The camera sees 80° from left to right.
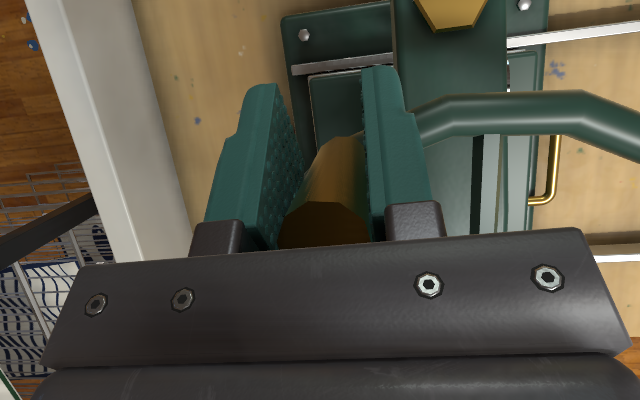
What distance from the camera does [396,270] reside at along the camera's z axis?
0.212 ft

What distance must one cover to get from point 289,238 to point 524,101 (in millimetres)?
109

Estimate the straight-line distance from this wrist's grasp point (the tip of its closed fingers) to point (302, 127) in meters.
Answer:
0.369

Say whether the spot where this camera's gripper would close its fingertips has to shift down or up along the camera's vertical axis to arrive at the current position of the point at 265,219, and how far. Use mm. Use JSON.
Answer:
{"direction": "down", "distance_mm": 31}

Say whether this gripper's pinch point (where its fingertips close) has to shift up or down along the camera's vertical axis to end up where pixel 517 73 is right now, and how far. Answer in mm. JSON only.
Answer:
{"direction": "up", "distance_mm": 94}

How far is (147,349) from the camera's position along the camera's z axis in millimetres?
65

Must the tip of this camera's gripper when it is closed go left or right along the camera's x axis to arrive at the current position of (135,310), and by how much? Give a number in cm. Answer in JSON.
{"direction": "left", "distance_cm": 3.7}

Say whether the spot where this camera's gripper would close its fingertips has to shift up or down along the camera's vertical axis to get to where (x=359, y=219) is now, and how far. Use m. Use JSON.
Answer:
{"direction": "down", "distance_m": 0.031}

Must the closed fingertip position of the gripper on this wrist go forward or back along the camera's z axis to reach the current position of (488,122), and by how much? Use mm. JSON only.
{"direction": "forward", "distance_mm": 19}

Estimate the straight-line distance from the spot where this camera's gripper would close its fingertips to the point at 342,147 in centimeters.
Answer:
1.6

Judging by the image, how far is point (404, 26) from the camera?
21.3 centimetres

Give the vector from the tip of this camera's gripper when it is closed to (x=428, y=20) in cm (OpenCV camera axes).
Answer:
(5.5, -6.9, 7.5)

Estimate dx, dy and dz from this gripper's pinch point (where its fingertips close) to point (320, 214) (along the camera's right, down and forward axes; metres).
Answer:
(-0.003, 0.030, -0.036)

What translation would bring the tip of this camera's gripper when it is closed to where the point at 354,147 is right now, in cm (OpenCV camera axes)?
(1.0, 0.6, 1.7)

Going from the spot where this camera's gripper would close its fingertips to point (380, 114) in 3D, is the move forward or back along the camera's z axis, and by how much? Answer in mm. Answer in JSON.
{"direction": "back", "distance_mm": 31}

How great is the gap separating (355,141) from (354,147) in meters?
0.010

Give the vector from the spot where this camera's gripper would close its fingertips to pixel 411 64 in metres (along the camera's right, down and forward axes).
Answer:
(0.049, -0.050, 0.088)

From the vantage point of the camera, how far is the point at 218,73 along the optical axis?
0.509 meters

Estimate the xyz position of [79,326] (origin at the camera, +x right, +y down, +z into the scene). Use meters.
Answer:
(-0.044, 0.023, 0.070)
